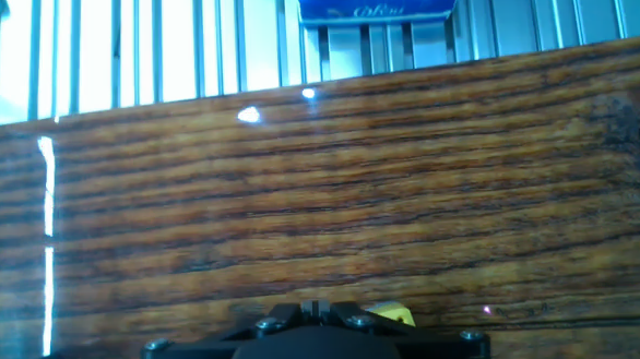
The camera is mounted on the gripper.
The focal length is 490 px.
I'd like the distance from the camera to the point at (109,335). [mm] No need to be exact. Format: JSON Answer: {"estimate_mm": 433}
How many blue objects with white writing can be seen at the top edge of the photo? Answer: There is one blue object with white writing at the top edge.
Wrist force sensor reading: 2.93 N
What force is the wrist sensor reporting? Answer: The wrist sensor is reporting a force of 2.93 N.
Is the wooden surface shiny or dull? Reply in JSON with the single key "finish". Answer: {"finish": "shiny"}
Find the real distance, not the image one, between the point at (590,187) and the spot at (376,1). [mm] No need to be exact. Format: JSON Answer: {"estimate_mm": 250}
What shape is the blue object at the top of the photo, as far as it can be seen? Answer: The part of it that can be seen is roughly rectangular.
